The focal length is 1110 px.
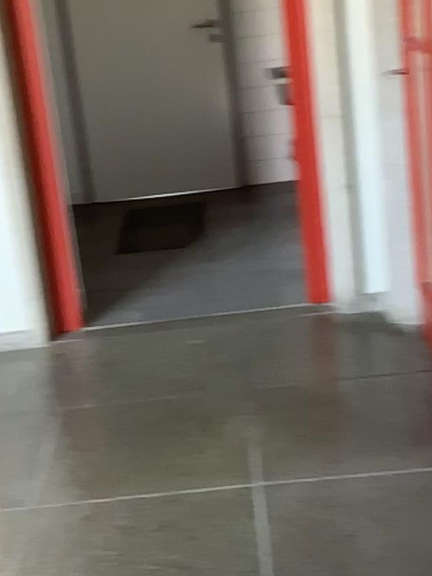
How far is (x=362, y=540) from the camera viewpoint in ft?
9.57

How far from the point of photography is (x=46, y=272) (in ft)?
14.9

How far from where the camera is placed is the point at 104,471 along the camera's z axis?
3418mm

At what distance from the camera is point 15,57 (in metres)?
4.32

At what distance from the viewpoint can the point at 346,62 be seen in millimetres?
4285

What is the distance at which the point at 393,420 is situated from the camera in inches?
141

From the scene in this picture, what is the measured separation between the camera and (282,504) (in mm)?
3134

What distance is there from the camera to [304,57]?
4.28 m

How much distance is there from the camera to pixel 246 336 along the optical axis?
440cm
